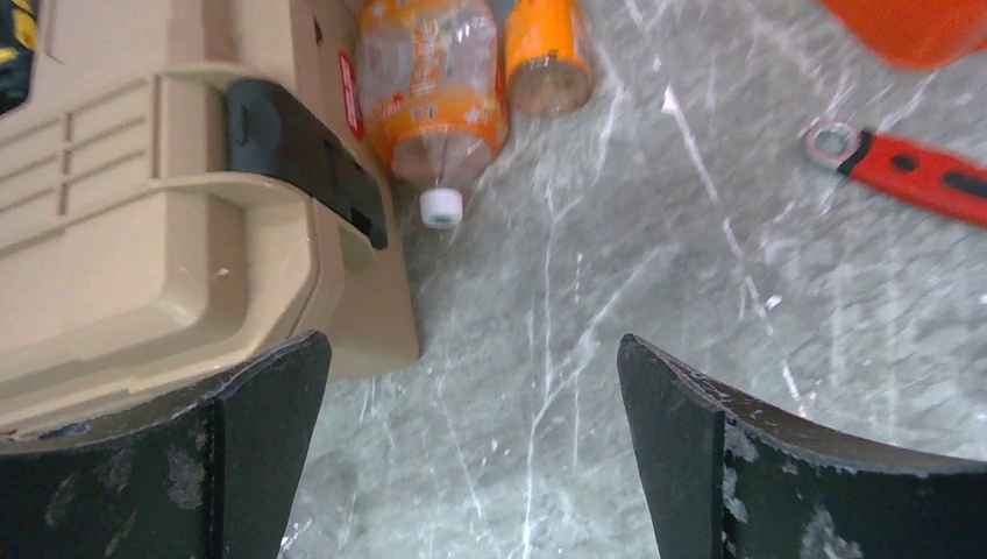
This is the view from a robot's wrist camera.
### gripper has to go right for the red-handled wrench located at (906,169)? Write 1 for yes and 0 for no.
1

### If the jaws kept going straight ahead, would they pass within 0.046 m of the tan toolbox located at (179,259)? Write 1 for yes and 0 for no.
0

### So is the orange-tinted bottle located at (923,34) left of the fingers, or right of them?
Right.

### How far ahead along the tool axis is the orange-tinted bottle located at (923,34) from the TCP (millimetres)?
About 234 mm.

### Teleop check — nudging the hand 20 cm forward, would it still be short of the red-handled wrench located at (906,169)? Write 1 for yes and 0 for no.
0

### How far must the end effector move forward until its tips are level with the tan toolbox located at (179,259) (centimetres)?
About 4.1 cm.

